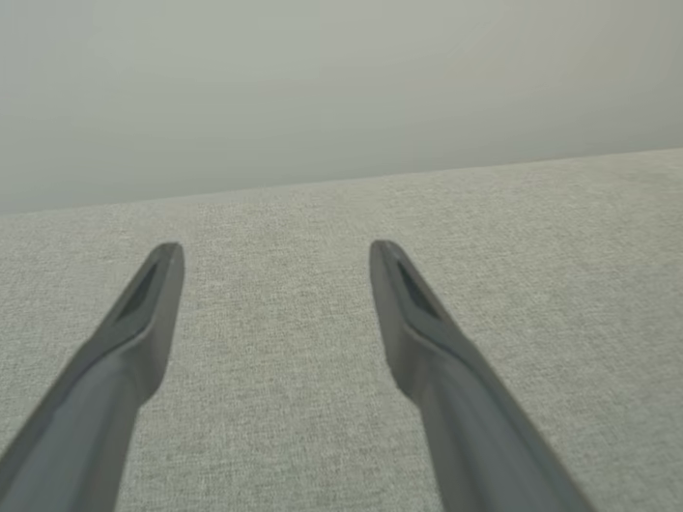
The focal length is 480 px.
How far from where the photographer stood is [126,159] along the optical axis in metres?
0.558

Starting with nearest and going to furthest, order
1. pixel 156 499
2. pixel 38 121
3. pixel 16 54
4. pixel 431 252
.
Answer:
1. pixel 156 499
2. pixel 431 252
3. pixel 16 54
4. pixel 38 121

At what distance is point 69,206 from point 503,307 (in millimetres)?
560

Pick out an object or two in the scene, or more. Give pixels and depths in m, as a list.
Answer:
- white wall [315,39]: 0.516 m

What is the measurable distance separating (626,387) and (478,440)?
18.7 cm

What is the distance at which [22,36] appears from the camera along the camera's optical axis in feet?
1.458

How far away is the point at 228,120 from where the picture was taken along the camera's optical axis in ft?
1.815

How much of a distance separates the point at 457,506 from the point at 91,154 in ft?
1.965

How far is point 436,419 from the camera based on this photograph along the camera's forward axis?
0.078m

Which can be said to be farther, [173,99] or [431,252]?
[173,99]

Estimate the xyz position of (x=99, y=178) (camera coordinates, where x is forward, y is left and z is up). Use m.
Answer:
(0.567, 0.312, 0.101)

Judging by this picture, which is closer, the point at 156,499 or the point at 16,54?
the point at 156,499

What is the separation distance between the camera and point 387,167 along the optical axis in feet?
2.103

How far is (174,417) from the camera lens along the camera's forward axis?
0.639 feet

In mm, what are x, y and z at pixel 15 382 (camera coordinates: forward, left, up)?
(201, 152, -60)

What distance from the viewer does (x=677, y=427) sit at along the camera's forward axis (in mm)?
210

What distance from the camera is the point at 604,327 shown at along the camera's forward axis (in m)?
0.251

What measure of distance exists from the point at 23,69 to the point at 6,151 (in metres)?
0.114
